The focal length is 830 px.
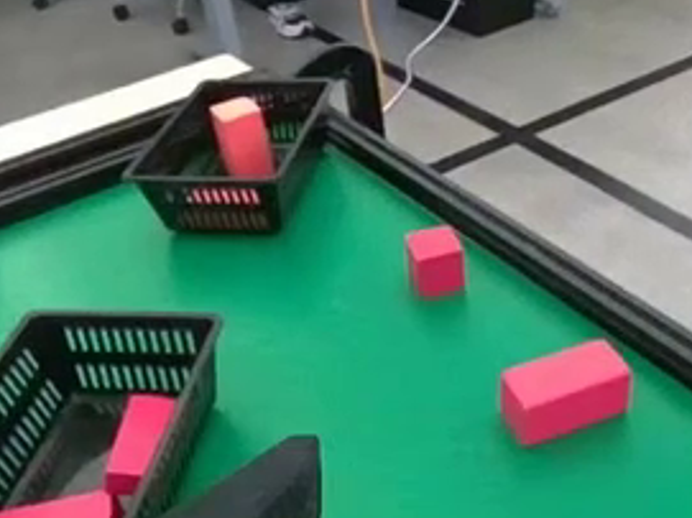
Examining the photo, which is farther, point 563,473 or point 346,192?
point 346,192

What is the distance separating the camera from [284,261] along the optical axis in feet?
1.857

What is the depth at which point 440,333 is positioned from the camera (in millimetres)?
486

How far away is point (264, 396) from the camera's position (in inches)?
18.20

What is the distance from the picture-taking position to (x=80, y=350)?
466mm

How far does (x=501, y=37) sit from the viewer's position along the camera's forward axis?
3.047 m

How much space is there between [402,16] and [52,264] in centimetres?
291.5

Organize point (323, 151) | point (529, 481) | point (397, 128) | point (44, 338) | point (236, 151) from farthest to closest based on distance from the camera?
point (397, 128)
point (323, 151)
point (236, 151)
point (44, 338)
point (529, 481)

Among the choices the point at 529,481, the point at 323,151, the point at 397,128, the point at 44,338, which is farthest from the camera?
the point at 397,128

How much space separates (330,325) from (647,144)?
2.019 metres

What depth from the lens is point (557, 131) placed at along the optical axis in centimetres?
242.1

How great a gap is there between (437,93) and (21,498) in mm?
2451

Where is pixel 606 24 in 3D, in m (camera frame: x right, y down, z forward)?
(0.970, -0.868, 3.030)

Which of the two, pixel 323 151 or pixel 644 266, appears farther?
pixel 644 266

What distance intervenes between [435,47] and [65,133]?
2428 mm

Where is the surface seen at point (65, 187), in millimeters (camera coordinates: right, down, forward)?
(-211, -53, 665)

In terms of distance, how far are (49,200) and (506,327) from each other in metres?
0.377

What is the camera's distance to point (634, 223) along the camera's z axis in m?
1.986

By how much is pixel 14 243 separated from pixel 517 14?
2801 mm

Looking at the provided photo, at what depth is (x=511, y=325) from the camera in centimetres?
48.1

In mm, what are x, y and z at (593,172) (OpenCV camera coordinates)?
(679, -236, 2212)

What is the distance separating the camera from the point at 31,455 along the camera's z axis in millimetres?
441

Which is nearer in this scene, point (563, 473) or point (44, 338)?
point (563, 473)
